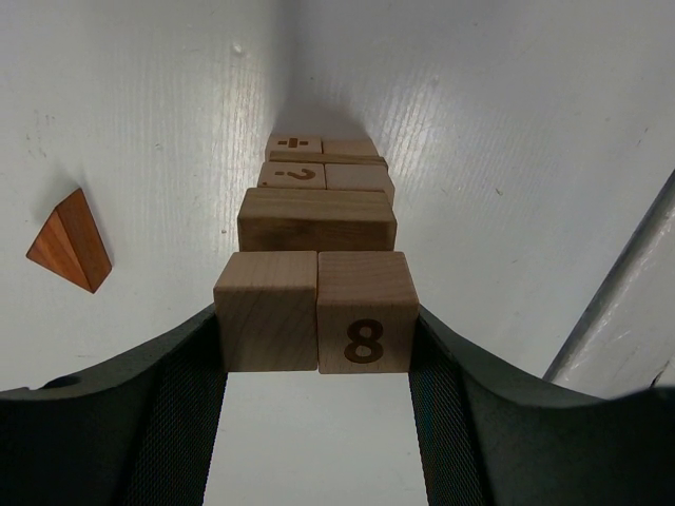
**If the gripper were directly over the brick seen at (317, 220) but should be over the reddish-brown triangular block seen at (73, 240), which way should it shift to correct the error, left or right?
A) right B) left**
B

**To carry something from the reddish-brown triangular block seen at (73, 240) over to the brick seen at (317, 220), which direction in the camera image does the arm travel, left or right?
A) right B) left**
A

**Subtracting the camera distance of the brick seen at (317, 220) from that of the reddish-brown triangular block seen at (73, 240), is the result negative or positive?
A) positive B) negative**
A

